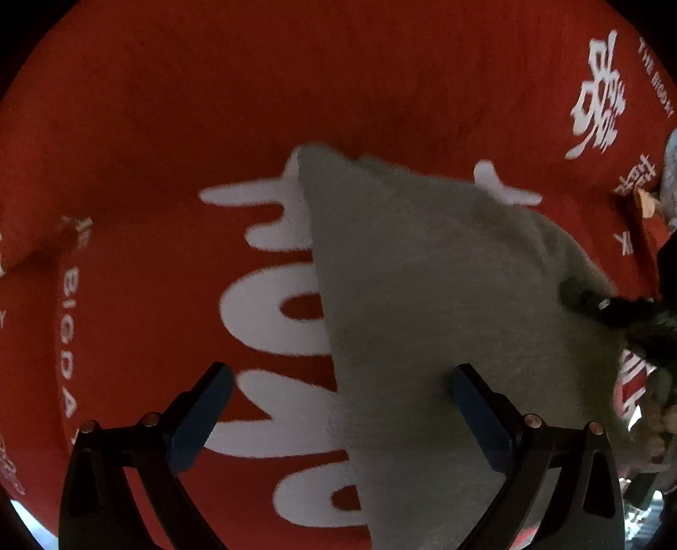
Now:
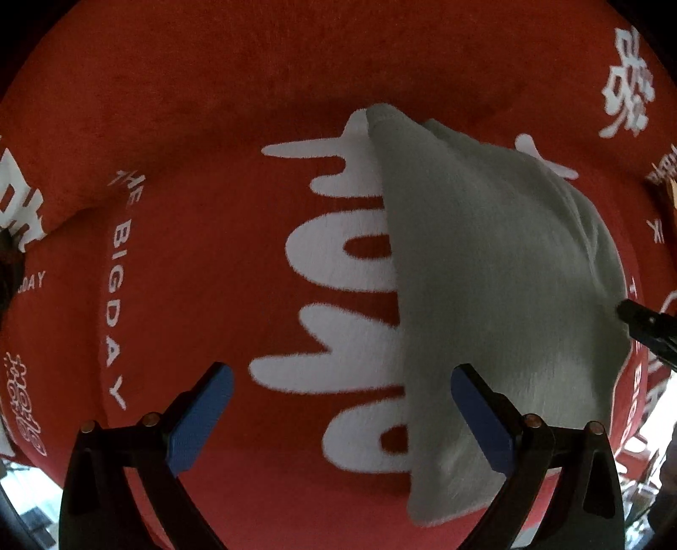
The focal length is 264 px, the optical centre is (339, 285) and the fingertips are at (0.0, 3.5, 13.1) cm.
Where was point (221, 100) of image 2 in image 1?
[152, 146]
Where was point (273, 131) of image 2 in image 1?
[210, 175]
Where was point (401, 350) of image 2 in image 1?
[341, 414]
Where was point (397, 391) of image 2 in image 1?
[340, 456]
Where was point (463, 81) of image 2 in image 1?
[416, 112]
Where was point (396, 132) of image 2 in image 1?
[326, 171]
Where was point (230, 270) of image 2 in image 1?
[170, 331]
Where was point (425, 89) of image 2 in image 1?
[372, 124]
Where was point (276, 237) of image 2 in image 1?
[212, 296]
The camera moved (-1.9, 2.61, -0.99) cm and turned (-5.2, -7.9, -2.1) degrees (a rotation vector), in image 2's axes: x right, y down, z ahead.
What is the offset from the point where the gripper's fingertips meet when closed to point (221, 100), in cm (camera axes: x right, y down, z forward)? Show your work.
Same point in image 1: (152, 146)
Lens distortion: too large to triangulate
Estimated depth ≈ 15.7 cm
Right of the camera ≈ -9.5 cm
Down from the camera ≈ -14.9 cm
Offset = (right, down, depth) − fingertips = (-9.5, -14.9, 15.7) − (0.0, 3.5, 13.1) = (-9.5, -18.4, 2.6) cm
Between the fingers? no
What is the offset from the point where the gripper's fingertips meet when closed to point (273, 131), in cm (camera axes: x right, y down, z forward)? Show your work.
Same point in image 1: (210, 175)
Lens distortion: too large to triangulate
Estimated depth ≈ 20.9 cm
Right of the camera ≈ -6.1 cm
Down from the camera ≈ -14.3 cm
Offset = (right, down, depth) − fingertips = (-6.1, -14.3, 20.9) − (0.0, 3.5, 13.1) = (-6.1, -17.8, 7.8) cm
Between the fingers? no
